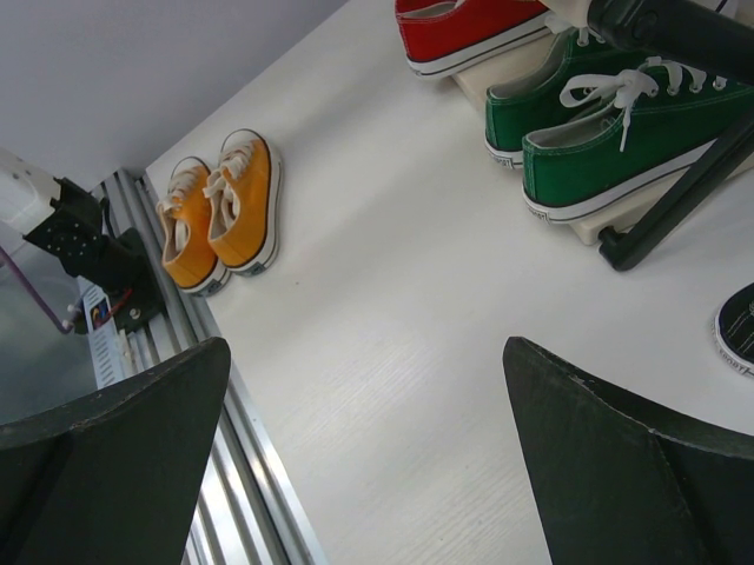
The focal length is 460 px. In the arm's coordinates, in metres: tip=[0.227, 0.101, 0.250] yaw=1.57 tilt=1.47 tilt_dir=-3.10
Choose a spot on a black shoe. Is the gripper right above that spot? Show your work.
Black shoe: pixel (734, 320)
Where the gripper would land: (490, 484)
Error right in the image: about 0.177 m
Error up in the image: about 0.081 m
Image right, in the arm's axes = (cos(yaw), sin(yaw)) = (cos(1.57), sin(1.57)) = (0.001, 1.000)
Image up, in the arm's axes = (-sin(yaw), cos(yaw)) = (-1.000, 0.001)
Move = error right * image right + error up * image up = 0.177 * (0.001, 1.000) + 0.081 * (-1.000, 0.001) = (-0.081, 0.177) m
New position = tip + move = (0.227, 0.101) + (-0.081, 0.177) = (0.146, 0.278) m
Distance to move = sqrt((-0.081)^2 + 0.177^2) = 0.195 m
Lined up (within 0.02 m)? 0.195 >= 0.02, so no
